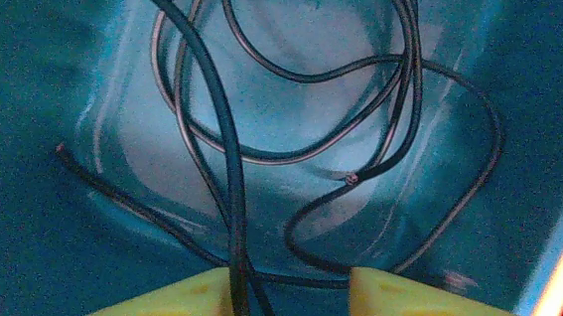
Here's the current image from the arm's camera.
the small teal tray at (29,49) left/right from fingers	3.0 inches left
gripper advance to level with the small teal tray at (29,49)	1.7 inches
Aim at the small teal tray at (29,49) image vertical direction	Up
